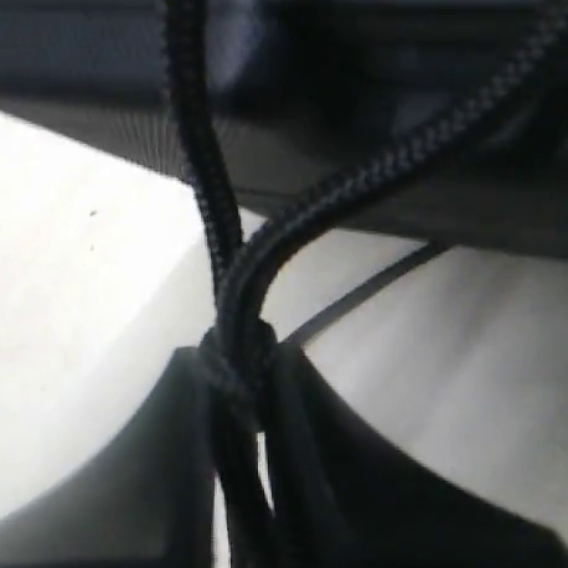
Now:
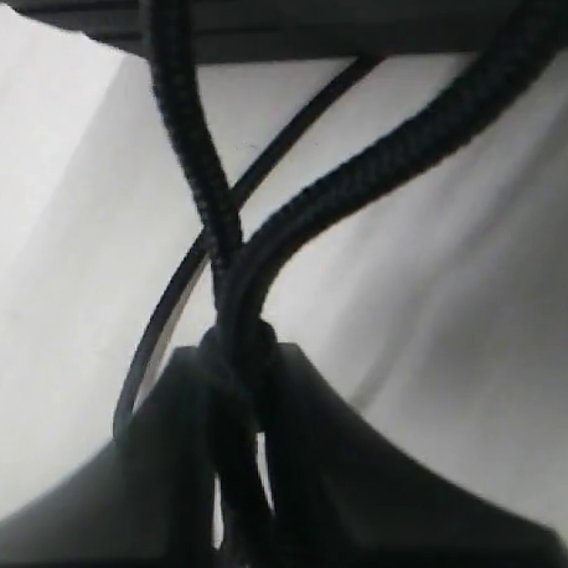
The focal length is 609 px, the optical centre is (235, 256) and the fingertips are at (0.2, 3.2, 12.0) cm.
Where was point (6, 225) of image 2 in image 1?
[96, 326]
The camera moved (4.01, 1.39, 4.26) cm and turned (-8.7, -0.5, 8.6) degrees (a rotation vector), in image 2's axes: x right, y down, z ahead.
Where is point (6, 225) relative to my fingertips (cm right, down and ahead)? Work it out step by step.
In image 1: (96, 326)
Lens distortion: small
Without the rotation = (96, 326) rotated by (8.7, 0.5, -8.6) degrees = (108, 253)
Disparity in x = 108 - 6 = 102 px
Pixels from centre = 108 - 235 = -127 px
Depth = (focal length * move right - pixels from centre * move ahead) / disparity = (609 * 4.01 - (-127) * 4.26) / 102 = (2442.09 - (-541.02)) / 102 = 2983.11 / 102 = 29.2 cm
Right of the camera = (x - centre x) * depth / focal length = (6 - 235) * 29.2 / 609 = -11.0 cm
Down from the camera = (y - centre y) * depth / focal length = (225 - 256) * 29.2 / 609 = -1.5 cm
Offset = (right, down, depth) - fingertips = (-11.0, -1.5, 29.2) - (0.2, 3.2, 12.0) = (-11.2, -4.7, 17.2) cm
Is that point where the fingertips would close? no
